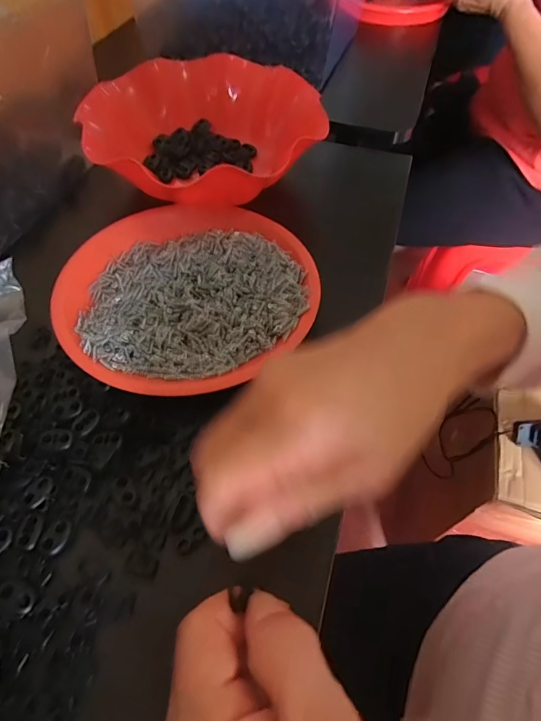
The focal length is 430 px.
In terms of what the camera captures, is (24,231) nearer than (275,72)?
Yes

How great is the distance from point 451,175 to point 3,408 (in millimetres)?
797

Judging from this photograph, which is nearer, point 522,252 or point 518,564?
point 518,564

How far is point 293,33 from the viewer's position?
64.1 cm

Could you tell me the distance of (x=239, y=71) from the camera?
0.473 meters

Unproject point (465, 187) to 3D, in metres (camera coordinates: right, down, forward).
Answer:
(0.359, -0.318, 0.799)

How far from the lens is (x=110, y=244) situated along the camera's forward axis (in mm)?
368

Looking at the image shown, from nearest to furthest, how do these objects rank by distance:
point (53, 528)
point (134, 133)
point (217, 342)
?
point (53, 528) → point (217, 342) → point (134, 133)

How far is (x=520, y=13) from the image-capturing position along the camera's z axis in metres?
0.632

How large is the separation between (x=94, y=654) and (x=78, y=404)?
143 mm

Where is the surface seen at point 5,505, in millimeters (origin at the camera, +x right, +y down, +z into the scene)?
(-153, 84, 252)

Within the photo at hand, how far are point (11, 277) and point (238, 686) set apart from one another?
0.315 m

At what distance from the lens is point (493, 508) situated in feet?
1.807

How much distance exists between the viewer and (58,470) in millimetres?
262

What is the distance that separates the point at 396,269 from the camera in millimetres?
1436

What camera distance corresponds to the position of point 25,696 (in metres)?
0.202

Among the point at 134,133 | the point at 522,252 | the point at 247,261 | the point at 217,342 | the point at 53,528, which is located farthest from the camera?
the point at 522,252

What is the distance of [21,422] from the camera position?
0.279m

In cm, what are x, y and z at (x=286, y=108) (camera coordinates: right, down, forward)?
(1.7, -25.8, 44.4)

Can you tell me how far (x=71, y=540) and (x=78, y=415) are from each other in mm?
76

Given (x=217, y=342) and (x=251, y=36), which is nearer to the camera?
(x=217, y=342)

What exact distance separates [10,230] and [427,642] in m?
0.486

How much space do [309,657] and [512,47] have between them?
0.828 metres
